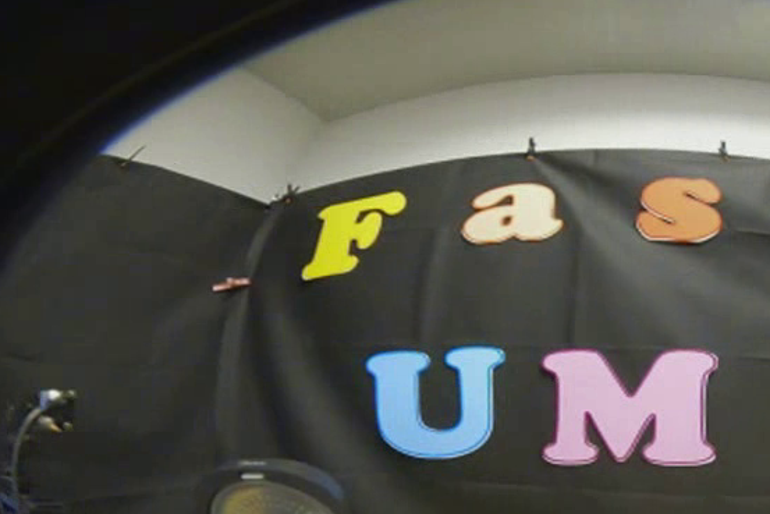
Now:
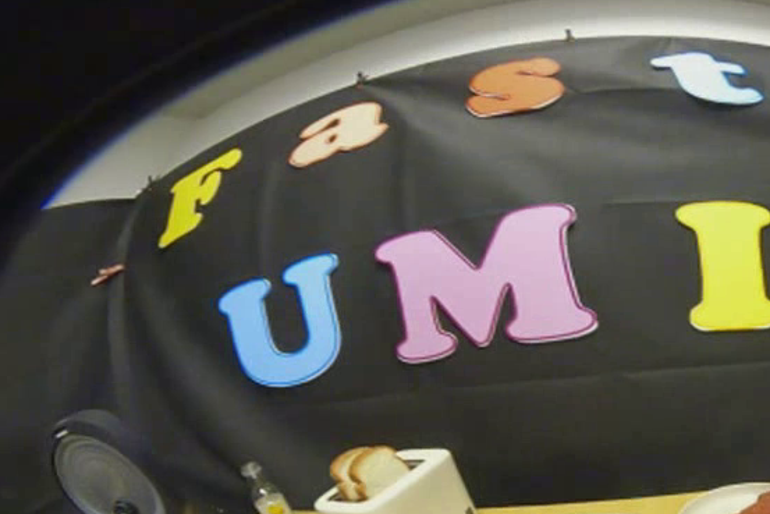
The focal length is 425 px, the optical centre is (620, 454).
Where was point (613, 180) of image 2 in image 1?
[746, 331]
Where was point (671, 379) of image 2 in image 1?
[759, 504]
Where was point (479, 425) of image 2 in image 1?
out of view
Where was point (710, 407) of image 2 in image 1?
out of view
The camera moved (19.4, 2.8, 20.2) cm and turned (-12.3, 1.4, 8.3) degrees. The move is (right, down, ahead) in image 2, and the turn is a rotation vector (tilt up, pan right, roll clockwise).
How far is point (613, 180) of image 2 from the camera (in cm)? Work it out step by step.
Same point in image 1: (746, 331)
Lens distortion: too large to triangulate
Depth ≈ 51.8 cm
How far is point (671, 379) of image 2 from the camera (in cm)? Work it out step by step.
Same point in image 1: (759, 504)
Lens distortion: too large to triangulate
Depth ≈ 67.6 cm
